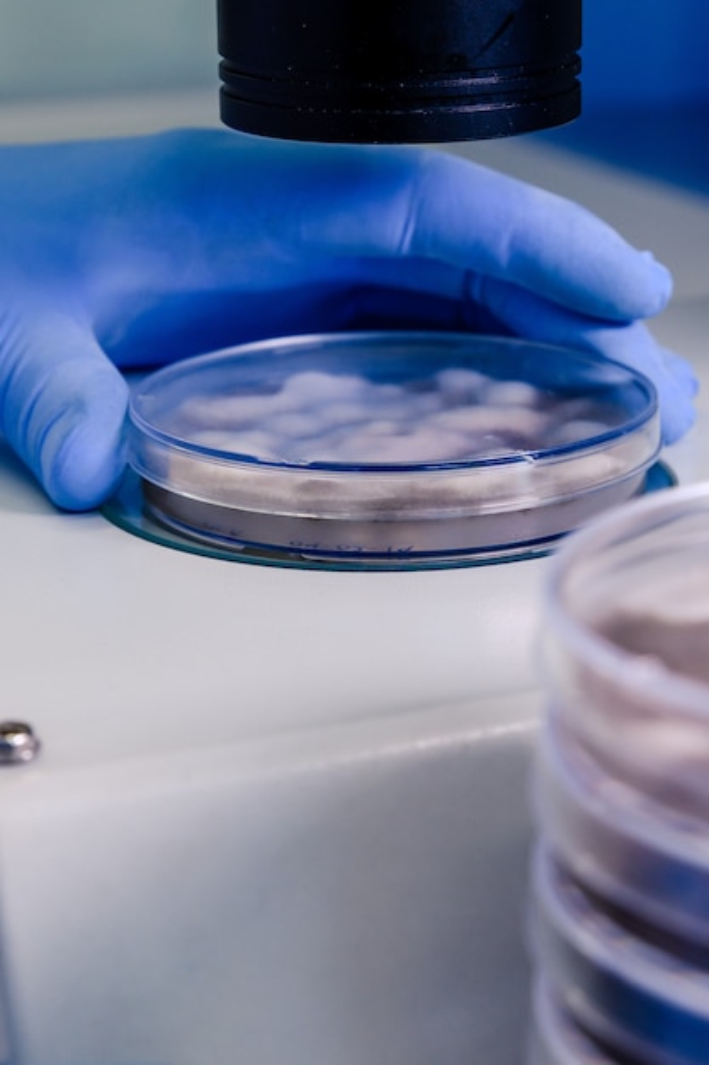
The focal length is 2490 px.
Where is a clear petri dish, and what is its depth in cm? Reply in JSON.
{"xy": [390, 444], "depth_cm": 43.4}
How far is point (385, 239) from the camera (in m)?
0.475
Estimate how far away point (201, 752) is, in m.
0.354
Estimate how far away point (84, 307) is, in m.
0.493
